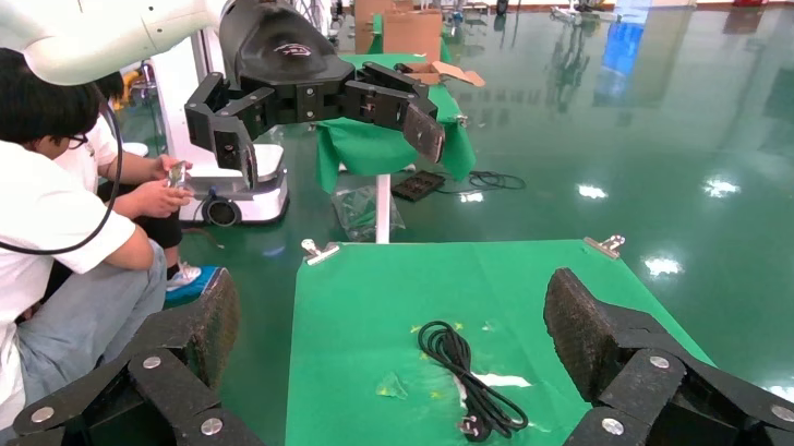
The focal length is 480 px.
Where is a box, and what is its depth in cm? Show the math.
Pixel: (411, 27)
Endpoints: (384, 35), (441, 35)
Apparent size = 441 - 384 = 57 px
Real size ≈ 29.1 cm
Depth = focal length × real size / apparent size = 480 × 29.1 / 57 = 245.1 cm
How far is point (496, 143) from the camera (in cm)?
251.0
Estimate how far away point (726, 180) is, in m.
2.180
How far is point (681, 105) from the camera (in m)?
2.988
